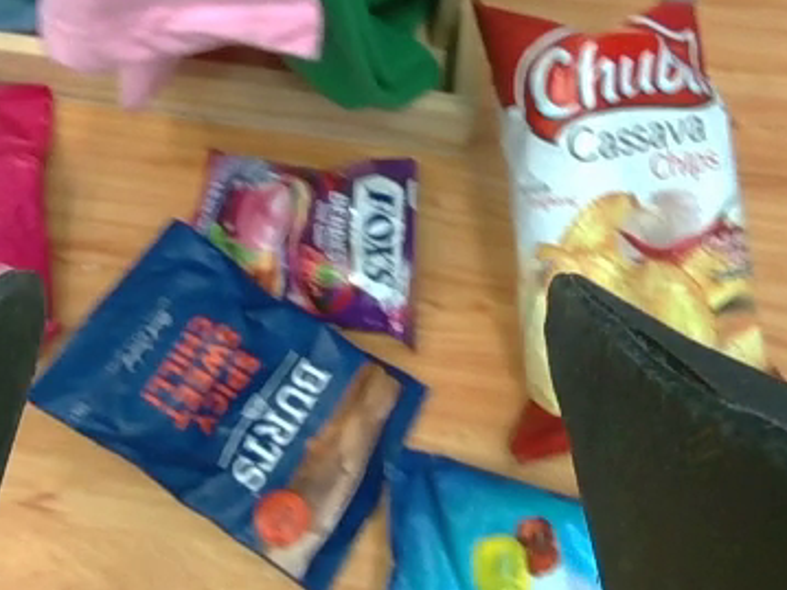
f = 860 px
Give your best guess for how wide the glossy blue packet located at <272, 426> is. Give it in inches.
About 4.9 inches across.

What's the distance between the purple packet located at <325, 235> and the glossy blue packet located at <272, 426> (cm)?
Somewhere around 12.2 centimetres.

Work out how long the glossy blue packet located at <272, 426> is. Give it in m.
Looks like 0.193 metres.

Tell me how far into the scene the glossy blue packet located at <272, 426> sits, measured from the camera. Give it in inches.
Depth: 19.0 inches.

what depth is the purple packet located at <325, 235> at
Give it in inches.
Estimated at 21.2 inches.

